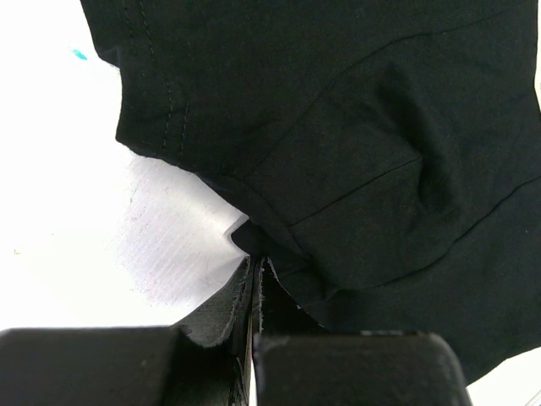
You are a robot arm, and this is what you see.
[request] Say the depth of pixel (473, 59).
[reply] Seen from the camera, pixel (473, 59) lies at a depth of 5.5 inches.
[request] Give me the range from the camera to pixel (328, 294).
[reply] The distance from the camera to pixel (328, 294) is 6.3 inches.
[request] Need to know if pixel (341, 106) is further from the camera than pixel (468, 233).
[reply] No
[request] distance pixel (51, 361) and pixel (328, 294)
[reply] The real-world distance between pixel (51, 361) and pixel (328, 294) is approximately 5.5 inches.
